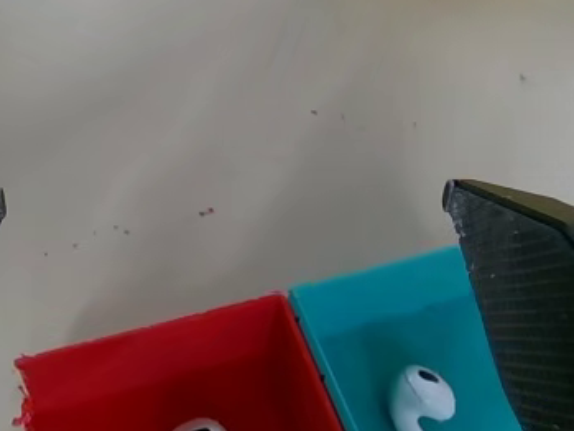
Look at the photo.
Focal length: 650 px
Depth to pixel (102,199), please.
23.3 cm
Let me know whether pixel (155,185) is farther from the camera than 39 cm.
no
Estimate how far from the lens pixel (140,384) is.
18.4 cm
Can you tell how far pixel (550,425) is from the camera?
8.2 cm
